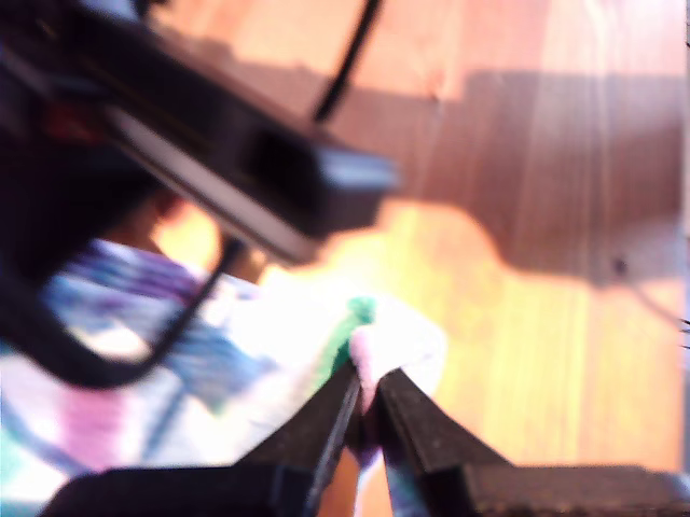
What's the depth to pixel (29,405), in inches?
about 5.6 inches
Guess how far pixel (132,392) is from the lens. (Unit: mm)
about 150 millimetres
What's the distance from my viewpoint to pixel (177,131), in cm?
about 6.8 centimetres
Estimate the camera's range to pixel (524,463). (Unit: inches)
about 7.1 inches
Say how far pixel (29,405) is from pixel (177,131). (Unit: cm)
about 11.7 centimetres
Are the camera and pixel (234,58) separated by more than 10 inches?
no
